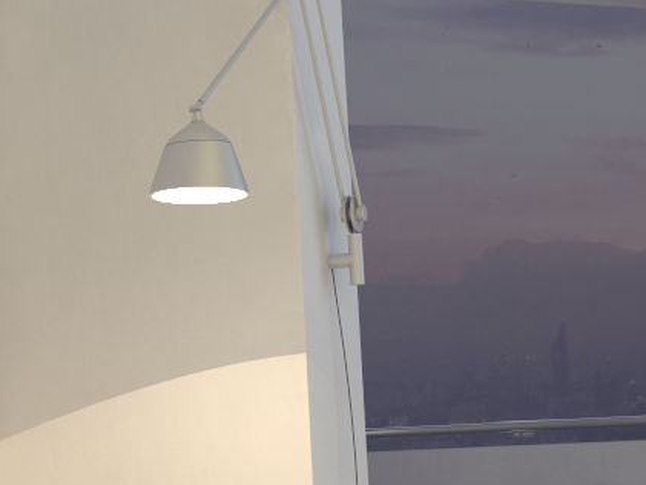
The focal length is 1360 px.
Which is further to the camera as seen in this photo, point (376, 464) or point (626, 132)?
point (626, 132)

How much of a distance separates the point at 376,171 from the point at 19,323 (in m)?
7.03

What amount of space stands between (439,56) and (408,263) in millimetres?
1584

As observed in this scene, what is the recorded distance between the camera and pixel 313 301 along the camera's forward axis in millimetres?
2708

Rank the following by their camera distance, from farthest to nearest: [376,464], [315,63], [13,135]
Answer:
[376,464]
[13,135]
[315,63]

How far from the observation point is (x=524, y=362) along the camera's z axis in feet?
32.7

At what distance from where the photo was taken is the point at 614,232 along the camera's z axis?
34.1 feet

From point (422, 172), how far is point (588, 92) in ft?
5.22

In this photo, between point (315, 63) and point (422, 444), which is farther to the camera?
point (422, 444)

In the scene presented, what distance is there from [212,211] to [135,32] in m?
0.42

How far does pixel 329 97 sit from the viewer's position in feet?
9.58

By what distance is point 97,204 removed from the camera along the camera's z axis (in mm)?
2821

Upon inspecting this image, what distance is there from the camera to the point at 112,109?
9.30 ft

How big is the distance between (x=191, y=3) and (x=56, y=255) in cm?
59

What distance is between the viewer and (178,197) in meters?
2.14

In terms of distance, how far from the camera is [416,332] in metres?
9.71

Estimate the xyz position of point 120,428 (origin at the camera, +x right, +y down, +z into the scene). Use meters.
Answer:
(-0.41, 0.38, 2.75)

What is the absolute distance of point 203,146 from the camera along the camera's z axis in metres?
2.04

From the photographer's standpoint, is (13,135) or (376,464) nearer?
(13,135)

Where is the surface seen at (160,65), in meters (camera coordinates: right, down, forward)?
(-0.34, -0.37, 2.81)

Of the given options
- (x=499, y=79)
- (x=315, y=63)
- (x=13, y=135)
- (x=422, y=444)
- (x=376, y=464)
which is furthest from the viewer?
(x=499, y=79)

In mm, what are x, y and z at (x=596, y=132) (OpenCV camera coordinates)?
(2101, -845, 10469)

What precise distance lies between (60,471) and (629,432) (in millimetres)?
8009
